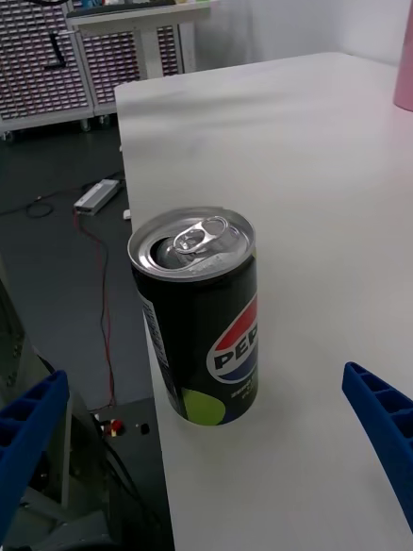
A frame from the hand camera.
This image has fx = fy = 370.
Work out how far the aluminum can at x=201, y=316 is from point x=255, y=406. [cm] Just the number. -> 8.6
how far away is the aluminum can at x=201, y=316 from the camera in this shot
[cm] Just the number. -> 14.3
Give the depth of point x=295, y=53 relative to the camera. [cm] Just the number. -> 122.1
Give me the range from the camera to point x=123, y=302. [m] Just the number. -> 1.531
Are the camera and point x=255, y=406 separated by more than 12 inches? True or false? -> false
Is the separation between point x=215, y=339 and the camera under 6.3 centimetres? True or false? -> false
